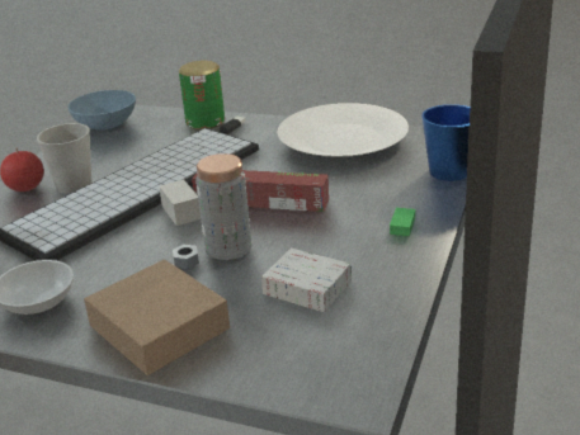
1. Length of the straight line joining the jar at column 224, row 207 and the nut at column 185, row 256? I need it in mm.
about 88 mm
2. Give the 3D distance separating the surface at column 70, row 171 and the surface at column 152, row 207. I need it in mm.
about 153 mm
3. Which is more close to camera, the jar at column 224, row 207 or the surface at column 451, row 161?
the jar at column 224, row 207
